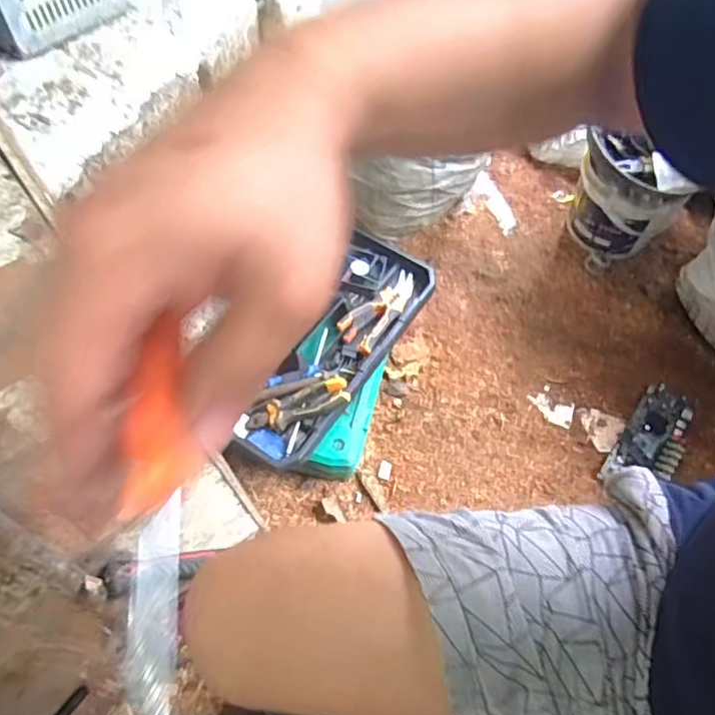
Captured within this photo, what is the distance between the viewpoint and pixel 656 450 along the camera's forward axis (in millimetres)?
926

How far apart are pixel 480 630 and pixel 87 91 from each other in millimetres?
629

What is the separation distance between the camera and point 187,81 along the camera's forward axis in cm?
73.3

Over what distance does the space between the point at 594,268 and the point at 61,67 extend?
0.930m

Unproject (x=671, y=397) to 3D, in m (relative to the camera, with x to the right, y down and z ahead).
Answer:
(0.548, 0.070, 0.982)

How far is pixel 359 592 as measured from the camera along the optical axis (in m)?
0.358

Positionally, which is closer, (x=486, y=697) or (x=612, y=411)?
(x=486, y=697)

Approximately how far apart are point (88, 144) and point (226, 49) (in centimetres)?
25.8

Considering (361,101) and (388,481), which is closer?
(361,101)

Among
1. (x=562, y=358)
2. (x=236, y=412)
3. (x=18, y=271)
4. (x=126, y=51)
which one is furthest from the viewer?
(x=562, y=358)

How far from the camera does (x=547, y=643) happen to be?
352 millimetres

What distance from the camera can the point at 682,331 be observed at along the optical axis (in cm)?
106.7

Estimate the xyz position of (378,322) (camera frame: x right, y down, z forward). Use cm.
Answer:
(3.7, -5.7, 97.2)

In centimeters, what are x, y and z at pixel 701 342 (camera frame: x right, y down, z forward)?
(65.0, -2.7, 106.0)

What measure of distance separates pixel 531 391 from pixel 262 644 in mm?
777

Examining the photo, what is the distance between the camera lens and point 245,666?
338 mm

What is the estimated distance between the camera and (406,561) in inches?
14.57

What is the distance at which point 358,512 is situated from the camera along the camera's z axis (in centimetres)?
89.3

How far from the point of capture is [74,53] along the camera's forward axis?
62.7 centimetres

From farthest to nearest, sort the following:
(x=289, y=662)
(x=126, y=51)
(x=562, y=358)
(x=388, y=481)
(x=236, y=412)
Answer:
1. (x=562, y=358)
2. (x=388, y=481)
3. (x=126, y=51)
4. (x=289, y=662)
5. (x=236, y=412)

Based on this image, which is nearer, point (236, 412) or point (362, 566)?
point (236, 412)

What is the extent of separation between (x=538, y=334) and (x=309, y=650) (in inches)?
33.20

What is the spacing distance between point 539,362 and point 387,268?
1.072ft
